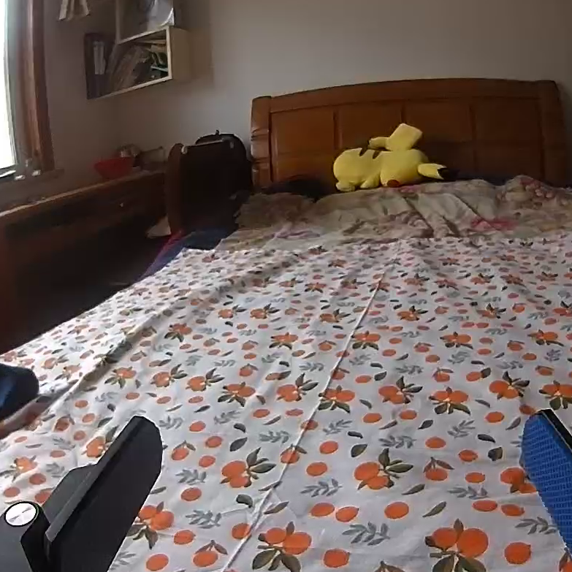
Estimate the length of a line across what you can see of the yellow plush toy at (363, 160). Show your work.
Actual size ≈ 37.6 cm
Edge pixels: (333, 166), (420, 150)
Size in the image = sqrt((420 - 333)^2 + (166 - 150)^2) = 88 px
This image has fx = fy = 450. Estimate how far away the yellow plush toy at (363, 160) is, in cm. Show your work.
Distance = focal length * actual size / size in the image = 450 * 37.6 / 88 = 192.3 cm
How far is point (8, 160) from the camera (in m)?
1.601
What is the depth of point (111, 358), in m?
0.667
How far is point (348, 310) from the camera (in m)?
0.822
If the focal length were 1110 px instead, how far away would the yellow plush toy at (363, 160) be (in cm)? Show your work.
Distance = focal length * actual size / size in the image = 1110 * 37.6 / 88 = 474.3 cm
